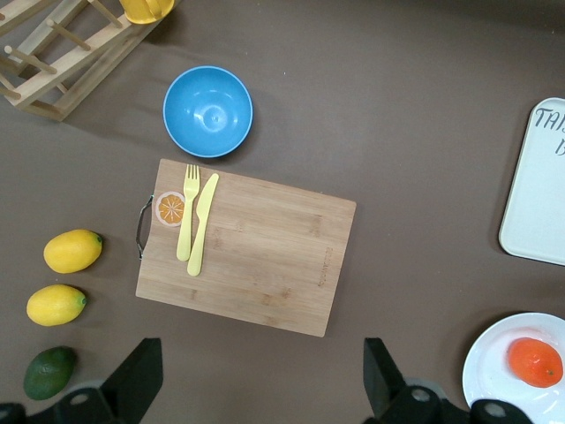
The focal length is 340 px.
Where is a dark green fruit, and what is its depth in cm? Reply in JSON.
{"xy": [49, 370], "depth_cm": 54.5}
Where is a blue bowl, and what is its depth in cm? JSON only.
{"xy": [207, 105], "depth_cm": 54.3}
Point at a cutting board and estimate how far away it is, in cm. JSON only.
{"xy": [275, 243], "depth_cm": 56.5}
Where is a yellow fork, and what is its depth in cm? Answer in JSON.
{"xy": [191, 189], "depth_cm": 55.1}
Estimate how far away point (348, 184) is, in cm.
57.0
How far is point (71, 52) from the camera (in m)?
0.488
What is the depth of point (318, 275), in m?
0.571
